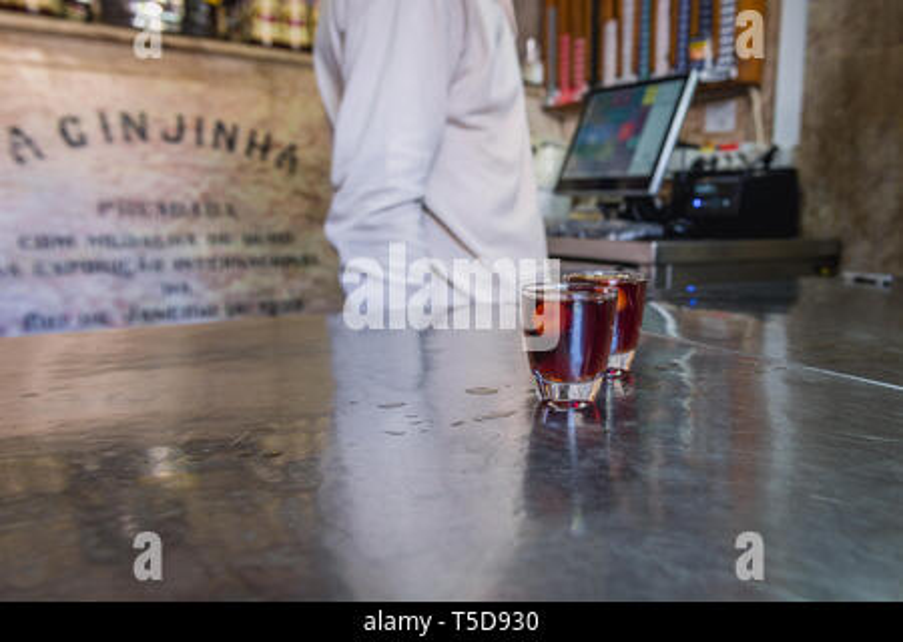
Between the computer monitor at (627, 137) and the spot at pixel (408, 277), which is further from where the shot was taken? -> That would be the computer monitor at (627, 137).
Is the distance from the camera to the spot at pixel (348, 181) smaller than the distance from the camera to the spot at pixel (663, 261)? -> Yep
What distance is the spot at pixel (761, 25) from the camera at? (Unit: metres) -> 2.25 m or so.
